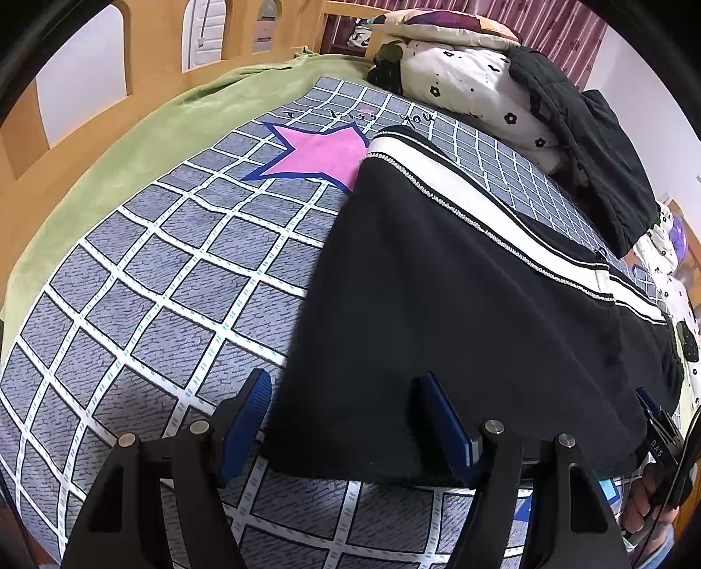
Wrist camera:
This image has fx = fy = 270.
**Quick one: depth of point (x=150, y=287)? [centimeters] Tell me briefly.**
12.3cm, roughly.

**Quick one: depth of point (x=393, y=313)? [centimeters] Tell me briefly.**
13.4cm, roughly.

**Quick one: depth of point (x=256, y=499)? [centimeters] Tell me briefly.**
8.6cm, roughly.

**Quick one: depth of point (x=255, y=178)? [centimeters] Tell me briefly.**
19.8cm, roughly.

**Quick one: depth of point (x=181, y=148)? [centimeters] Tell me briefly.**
20.6cm, roughly.

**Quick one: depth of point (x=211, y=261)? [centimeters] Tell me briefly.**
14.5cm, roughly.

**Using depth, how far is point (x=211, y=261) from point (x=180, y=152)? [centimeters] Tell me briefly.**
approx 16.5cm

